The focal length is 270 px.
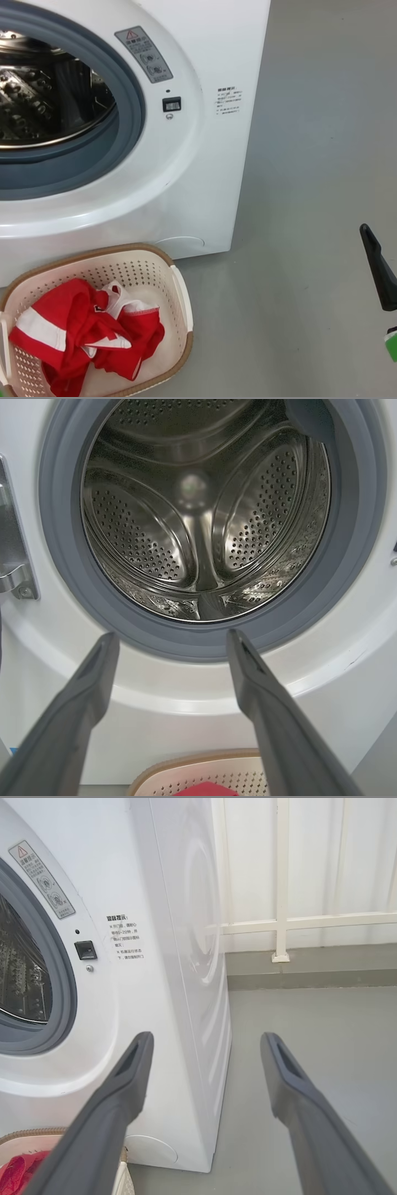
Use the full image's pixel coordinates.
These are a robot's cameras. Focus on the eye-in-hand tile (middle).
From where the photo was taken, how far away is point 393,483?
9.68 inches

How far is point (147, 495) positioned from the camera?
0.536m

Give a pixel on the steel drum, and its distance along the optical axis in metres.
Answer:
(203, 509), 0.559 metres

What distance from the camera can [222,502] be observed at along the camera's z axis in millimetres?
552

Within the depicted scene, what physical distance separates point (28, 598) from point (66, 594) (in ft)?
0.131

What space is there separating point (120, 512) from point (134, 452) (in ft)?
0.387

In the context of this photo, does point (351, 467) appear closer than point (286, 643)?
Yes

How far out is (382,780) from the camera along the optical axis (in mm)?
502

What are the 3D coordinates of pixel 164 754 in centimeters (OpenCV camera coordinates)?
(-5.1, 23.3, 39.9)

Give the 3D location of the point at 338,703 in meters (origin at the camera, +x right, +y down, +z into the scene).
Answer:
(0.185, 0.141, 0.370)

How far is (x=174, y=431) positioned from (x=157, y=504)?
0.139 m

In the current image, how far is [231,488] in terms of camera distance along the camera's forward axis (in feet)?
1.769

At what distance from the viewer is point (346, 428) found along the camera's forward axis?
8.53 inches

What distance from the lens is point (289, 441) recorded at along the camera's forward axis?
0.496 meters

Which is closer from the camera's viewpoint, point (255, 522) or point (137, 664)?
point (137, 664)

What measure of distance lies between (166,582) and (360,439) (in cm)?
44.1

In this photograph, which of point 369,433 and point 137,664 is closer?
point 369,433

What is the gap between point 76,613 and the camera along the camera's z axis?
283 mm
